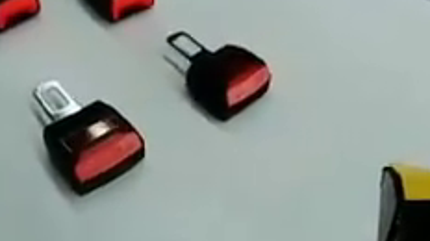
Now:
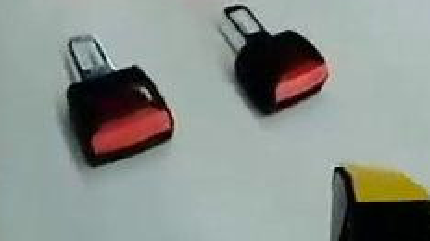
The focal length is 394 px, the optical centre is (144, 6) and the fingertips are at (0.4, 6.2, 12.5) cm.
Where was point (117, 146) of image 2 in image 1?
[98, 172]
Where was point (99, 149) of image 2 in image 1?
[82, 177]
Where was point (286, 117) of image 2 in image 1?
[241, 120]
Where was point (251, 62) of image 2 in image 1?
[199, 79]
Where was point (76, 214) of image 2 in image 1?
[71, 240]
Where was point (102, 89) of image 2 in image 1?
[73, 126]
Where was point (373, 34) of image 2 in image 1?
[307, 34]
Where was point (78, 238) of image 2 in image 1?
out of view
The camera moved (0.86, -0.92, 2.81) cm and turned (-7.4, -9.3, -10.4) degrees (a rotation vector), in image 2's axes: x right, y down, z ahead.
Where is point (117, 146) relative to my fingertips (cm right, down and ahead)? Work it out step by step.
Match in image 1: (98, 172)
Lens distortion: too large to triangulate
Depth ≈ 19.8 cm
Right of the camera ≈ -1.4 cm
Down from the camera ≈ 7.4 cm
Offset = (right, down, depth) - fingertips = (-1.4, 7.4, 19.8) - (0.4, 6.2, 12.5) = (-1.8, 1.2, 7.3) cm
Between the fingers? no
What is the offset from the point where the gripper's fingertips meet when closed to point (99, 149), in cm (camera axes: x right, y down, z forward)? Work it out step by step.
Match in image 1: (82, 177)
Lens distortion: too large to triangulate
Depth ≈ 19.5 cm
Right of the camera ≈ -2.4 cm
Down from the camera ≈ 7.4 cm
Offset = (right, down, depth) - fingertips = (-2.4, 7.4, 19.5) - (0.4, 6.2, 12.5) = (-2.8, 1.2, 7.0) cm
Between the fingers? no
